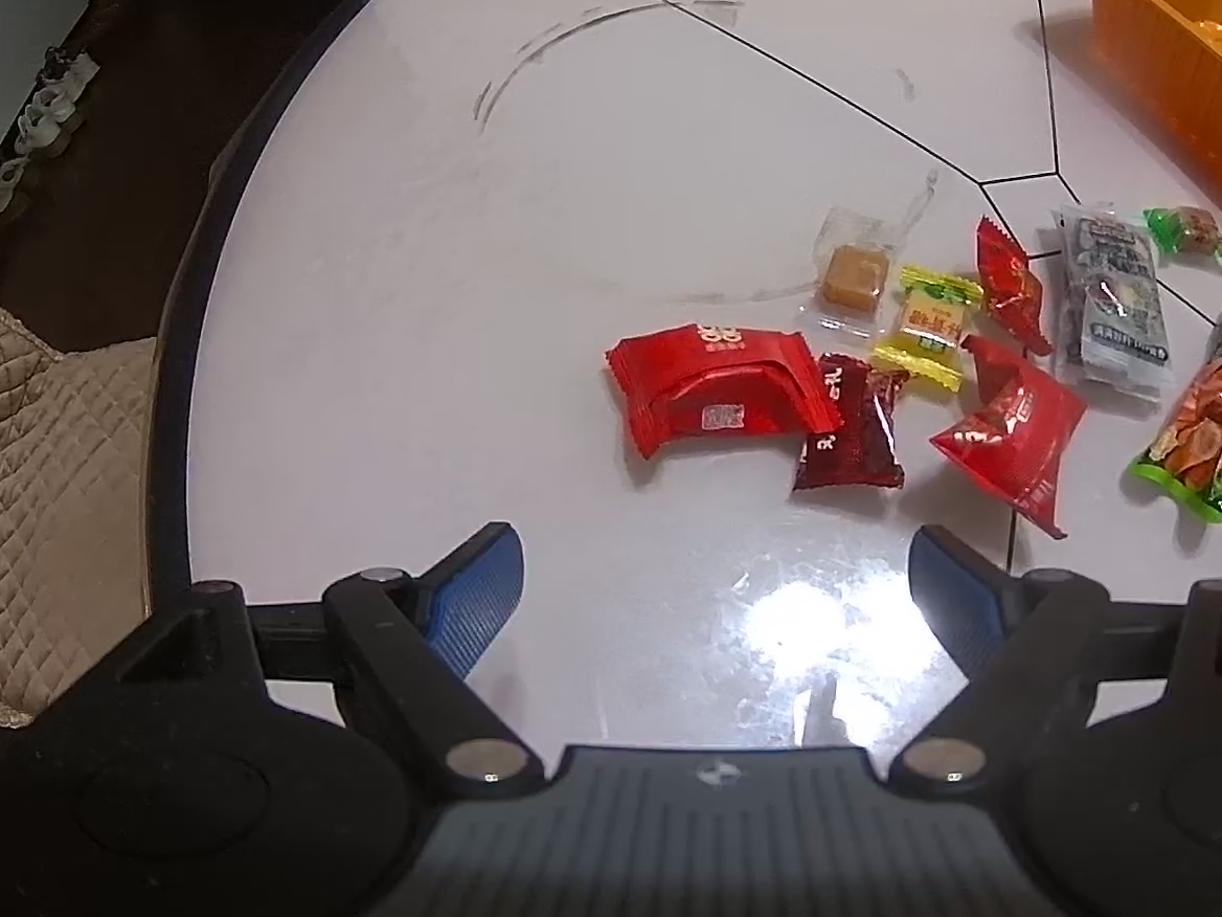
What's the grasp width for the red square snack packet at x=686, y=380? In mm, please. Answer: 34
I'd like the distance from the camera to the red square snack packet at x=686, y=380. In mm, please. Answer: 238
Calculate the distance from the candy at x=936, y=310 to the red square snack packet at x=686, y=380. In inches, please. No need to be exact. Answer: 4
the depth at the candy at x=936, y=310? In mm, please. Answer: 271
